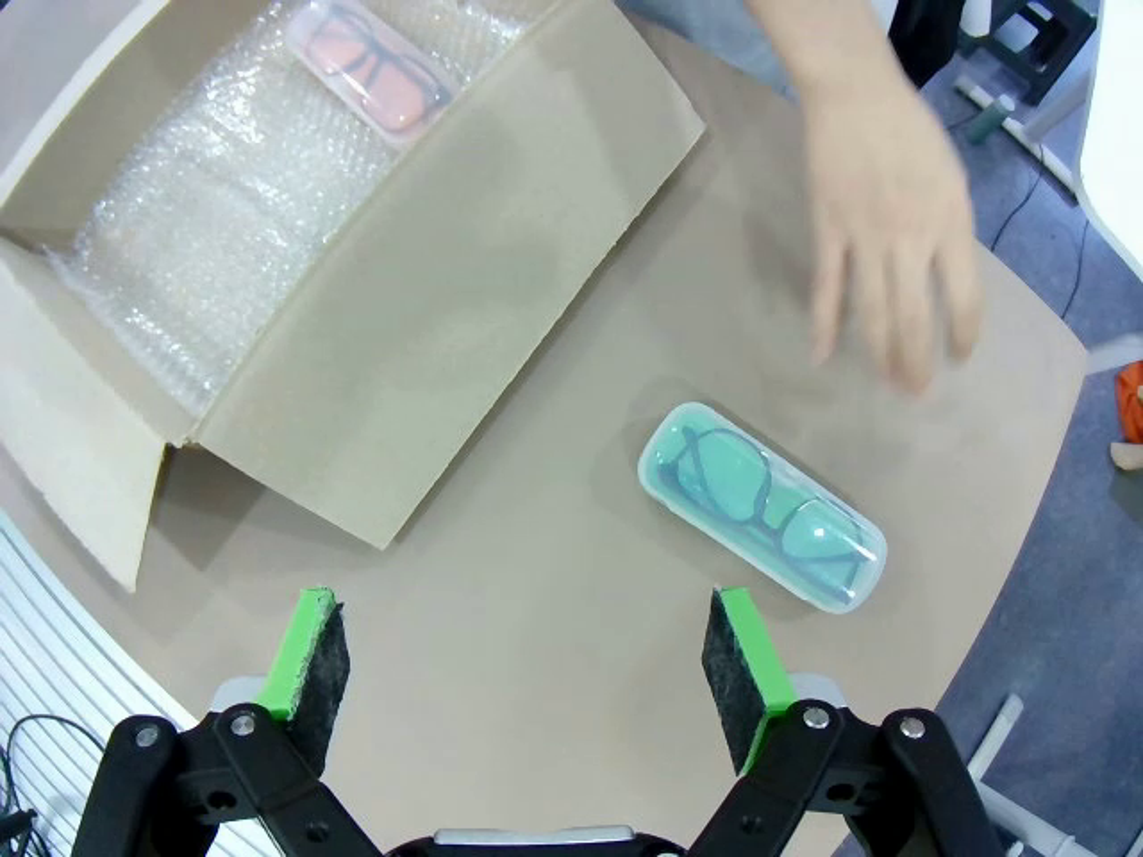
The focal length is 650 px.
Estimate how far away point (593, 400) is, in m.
0.383
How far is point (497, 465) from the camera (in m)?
0.378
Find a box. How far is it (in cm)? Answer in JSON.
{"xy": [343, 411], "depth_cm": 31.9}
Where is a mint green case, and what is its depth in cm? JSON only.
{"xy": [704, 468], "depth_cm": 35.5}
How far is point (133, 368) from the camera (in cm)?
31.3
